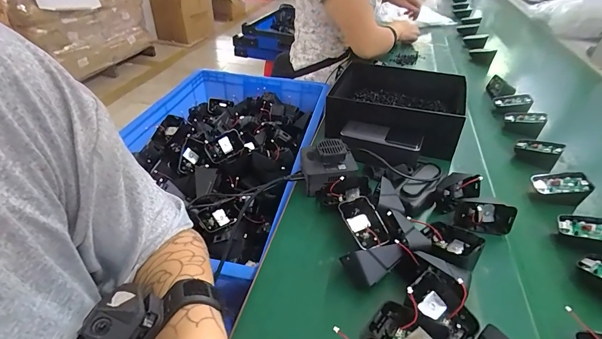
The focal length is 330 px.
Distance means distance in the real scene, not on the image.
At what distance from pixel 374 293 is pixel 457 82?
0.501m

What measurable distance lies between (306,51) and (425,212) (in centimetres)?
68.1

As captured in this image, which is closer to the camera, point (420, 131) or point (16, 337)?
point (16, 337)

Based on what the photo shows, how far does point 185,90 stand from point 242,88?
160 millimetres

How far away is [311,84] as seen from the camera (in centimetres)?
91.5

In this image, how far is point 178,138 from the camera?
69.2 centimetres

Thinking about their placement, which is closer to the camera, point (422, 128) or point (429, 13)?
point (422, 128)

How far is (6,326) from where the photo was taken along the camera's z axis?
0.164 meters

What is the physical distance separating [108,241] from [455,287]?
33.3cm

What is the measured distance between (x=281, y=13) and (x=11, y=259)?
195.6 cm

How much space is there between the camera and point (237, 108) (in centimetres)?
89.6

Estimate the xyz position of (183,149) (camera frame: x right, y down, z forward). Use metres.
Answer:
(-0.217, -0.037, 0.609)

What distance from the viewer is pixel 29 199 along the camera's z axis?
17.7 cm

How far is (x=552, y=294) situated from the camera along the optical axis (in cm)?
39.5

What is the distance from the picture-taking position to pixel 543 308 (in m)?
0.383

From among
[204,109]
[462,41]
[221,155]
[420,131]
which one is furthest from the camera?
[462,41]

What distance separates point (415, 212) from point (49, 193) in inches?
16.31

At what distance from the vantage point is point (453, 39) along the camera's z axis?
51.59 inches

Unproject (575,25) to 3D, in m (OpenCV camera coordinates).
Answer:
(1.130, -0.593, 1.354)

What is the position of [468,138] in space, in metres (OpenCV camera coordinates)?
(0.281, -0.052, 0.552)

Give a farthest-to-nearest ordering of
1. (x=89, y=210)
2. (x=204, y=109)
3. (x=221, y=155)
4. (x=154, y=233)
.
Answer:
(x=204, y=109), (x=221, y=155), (x=154, y=233), (x=89, y=210)

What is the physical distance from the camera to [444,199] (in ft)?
1.568

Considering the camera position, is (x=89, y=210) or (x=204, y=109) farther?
(x=204, y=109)
